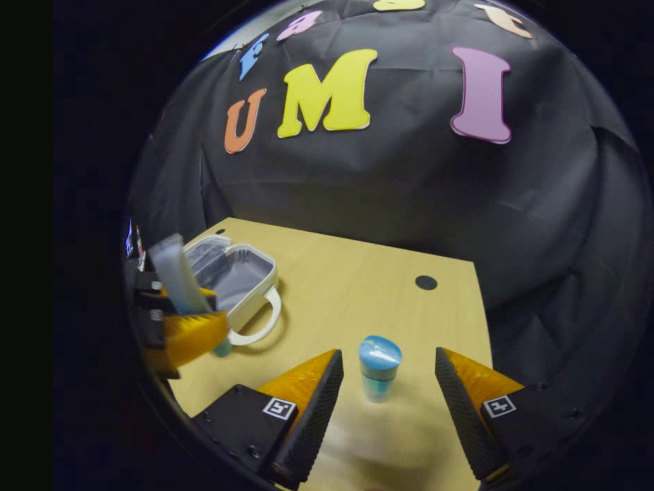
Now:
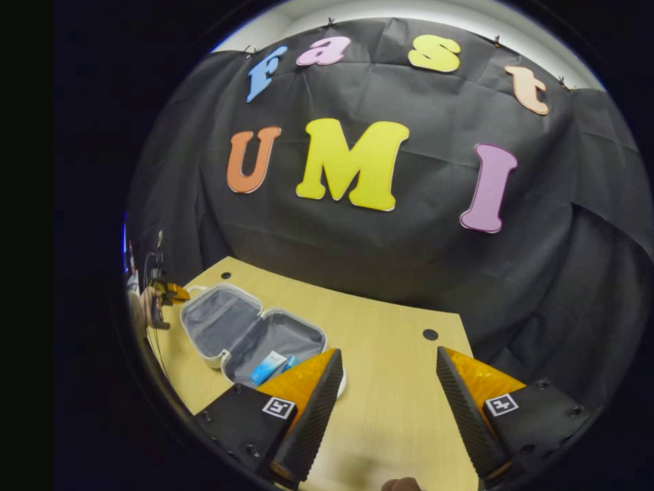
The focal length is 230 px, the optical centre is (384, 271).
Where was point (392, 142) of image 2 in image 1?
[361, 64]
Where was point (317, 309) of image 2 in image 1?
[294, 251]
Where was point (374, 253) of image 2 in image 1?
[358, 183]
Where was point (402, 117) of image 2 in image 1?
[371, 45]
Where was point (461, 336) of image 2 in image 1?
[469, 285]
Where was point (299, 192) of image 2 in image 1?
[280, 133]
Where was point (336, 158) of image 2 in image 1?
[309, 93]
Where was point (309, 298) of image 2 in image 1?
[292, 240]
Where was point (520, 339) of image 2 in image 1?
[554, 304]
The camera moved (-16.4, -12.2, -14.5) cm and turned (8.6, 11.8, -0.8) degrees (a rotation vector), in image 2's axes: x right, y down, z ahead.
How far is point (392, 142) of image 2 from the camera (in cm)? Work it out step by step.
In image 1: (361, 64)
Lens distortion: too large to triangulate
Depth ≈ 60.9 cm
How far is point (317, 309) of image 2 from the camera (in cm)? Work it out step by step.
In image 1: (294, 251)
Lens distortion: too large to triangulate
Depth ≈ 71.2 cm
